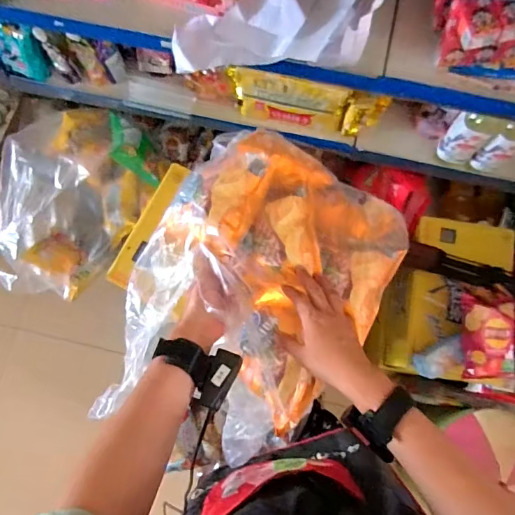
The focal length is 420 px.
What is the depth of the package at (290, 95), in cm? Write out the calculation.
Edges: (228, 73), (349, 98)
Real size ≈ 28.1 cm
Size in pixels = √((349 - 228)² + (98 - 73)²) = 124 px
Depth = focal length × real size / size in pixels = 420 × 28.1 / 124 = 95.2 cm
